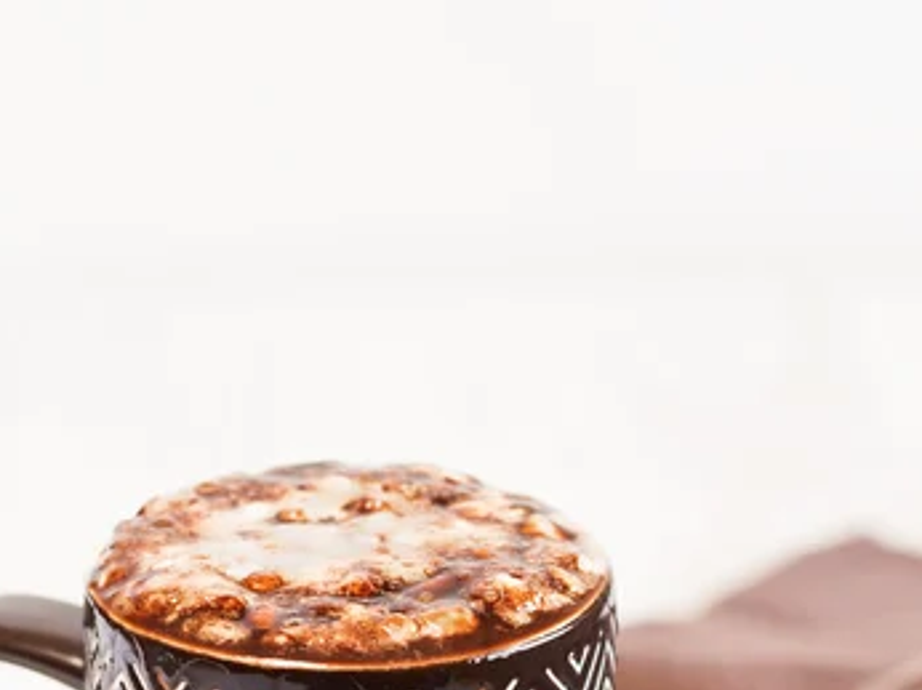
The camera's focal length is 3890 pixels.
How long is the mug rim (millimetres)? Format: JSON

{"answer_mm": 83}

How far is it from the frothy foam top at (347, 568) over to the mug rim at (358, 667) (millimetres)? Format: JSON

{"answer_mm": 27}

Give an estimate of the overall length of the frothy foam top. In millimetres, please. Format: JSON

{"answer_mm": 81}

